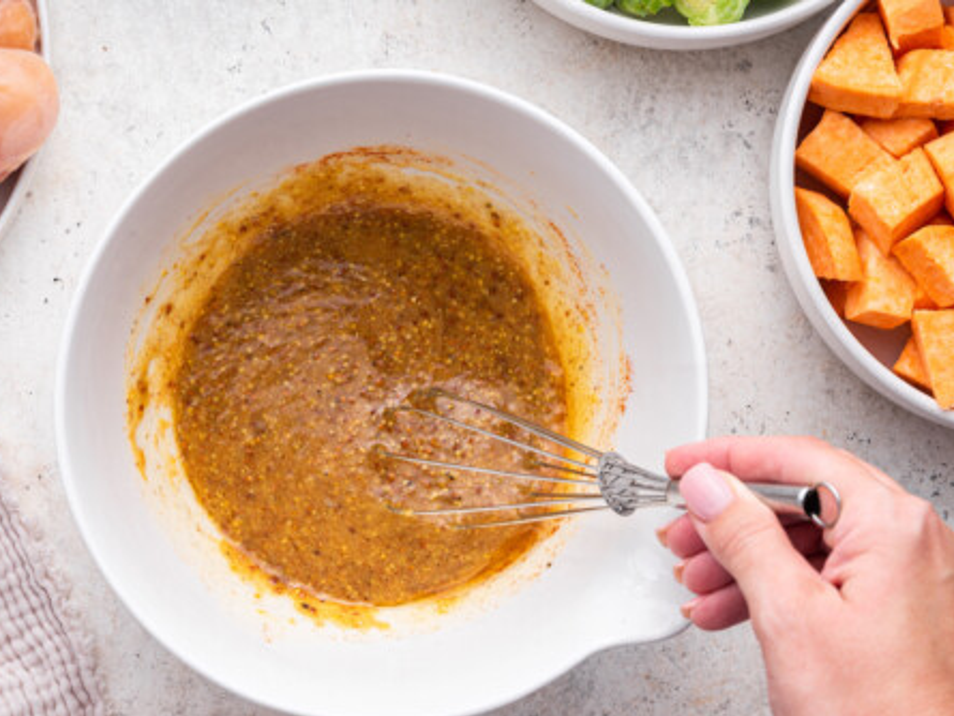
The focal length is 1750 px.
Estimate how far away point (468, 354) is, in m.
0.634
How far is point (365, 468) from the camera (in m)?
0.628
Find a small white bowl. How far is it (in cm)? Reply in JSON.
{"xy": [461, 644], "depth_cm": 61.0}
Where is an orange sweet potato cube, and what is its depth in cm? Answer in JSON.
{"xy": [839, 153], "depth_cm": 61.4}
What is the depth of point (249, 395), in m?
0.630
